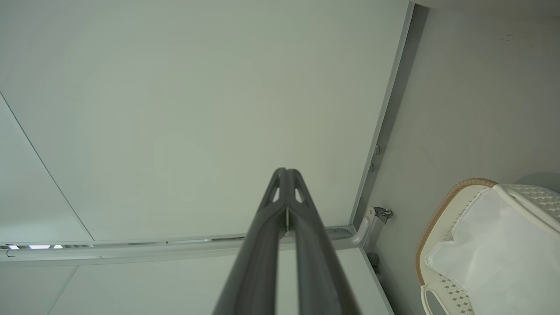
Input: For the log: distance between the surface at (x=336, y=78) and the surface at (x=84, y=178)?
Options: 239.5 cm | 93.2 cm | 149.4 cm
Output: 93.2 cm
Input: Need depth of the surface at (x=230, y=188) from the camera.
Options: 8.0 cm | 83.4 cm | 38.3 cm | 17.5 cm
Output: 83.4 cm
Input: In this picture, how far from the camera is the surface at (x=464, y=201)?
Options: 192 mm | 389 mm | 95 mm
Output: 389 mm
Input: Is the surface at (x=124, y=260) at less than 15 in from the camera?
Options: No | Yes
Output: No
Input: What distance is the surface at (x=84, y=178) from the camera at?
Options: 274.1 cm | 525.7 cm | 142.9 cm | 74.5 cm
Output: 74.5 cm
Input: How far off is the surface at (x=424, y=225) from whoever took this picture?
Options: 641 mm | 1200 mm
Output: 641 mm
